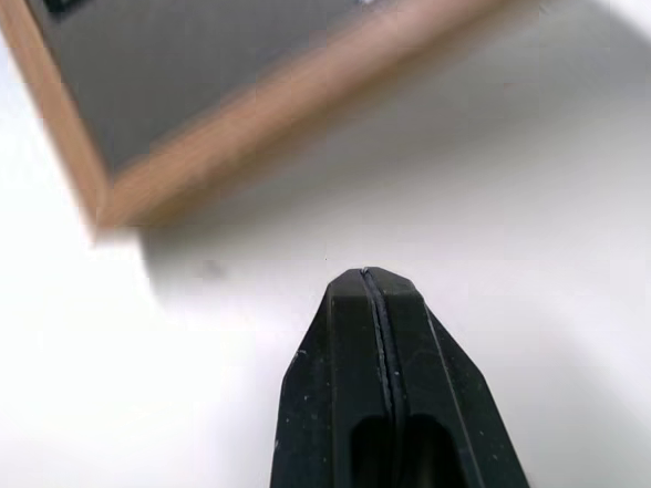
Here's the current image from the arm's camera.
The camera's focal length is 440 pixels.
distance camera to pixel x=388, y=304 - 7.3cm
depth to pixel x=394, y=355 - 6.5cm
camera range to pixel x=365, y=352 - 6.6cm
